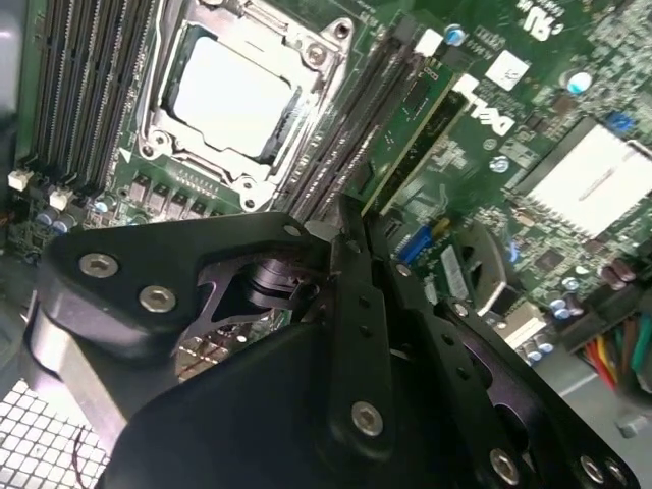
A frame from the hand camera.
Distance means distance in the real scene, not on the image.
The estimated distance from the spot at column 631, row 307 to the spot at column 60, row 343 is 9.6 in.
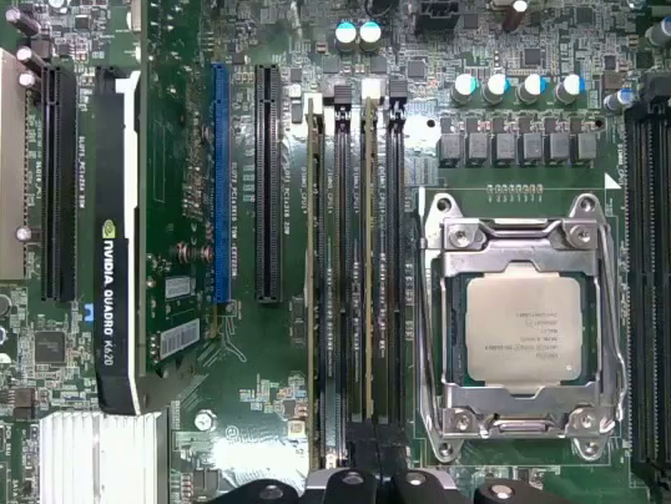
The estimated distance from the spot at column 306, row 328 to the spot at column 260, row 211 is 1.9 in.
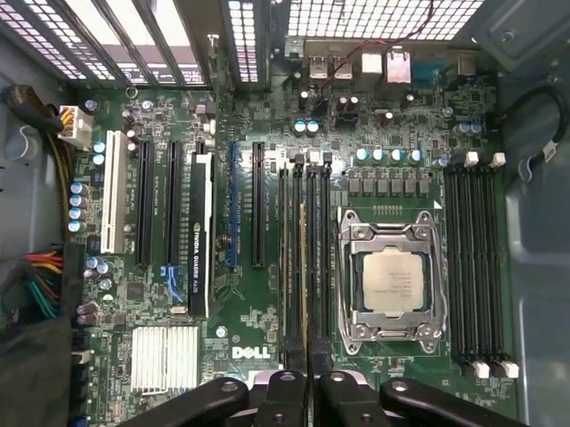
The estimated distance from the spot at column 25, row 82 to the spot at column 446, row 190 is 11.5 in.
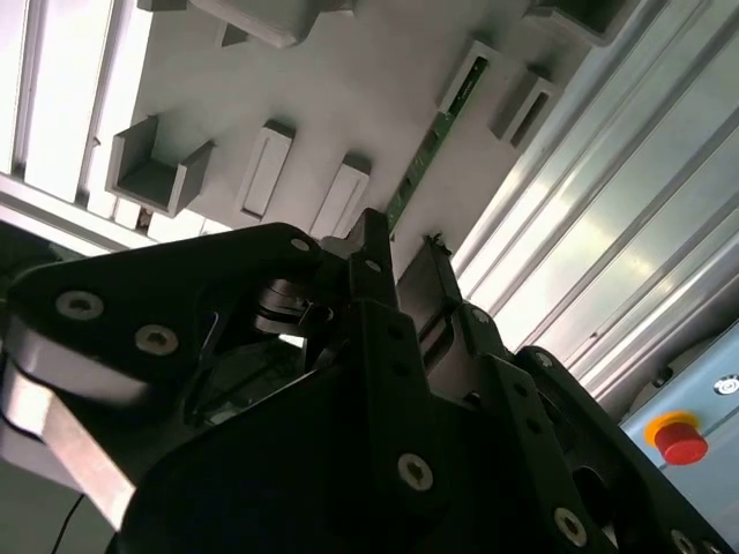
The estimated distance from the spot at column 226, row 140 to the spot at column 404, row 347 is 8.4 in.
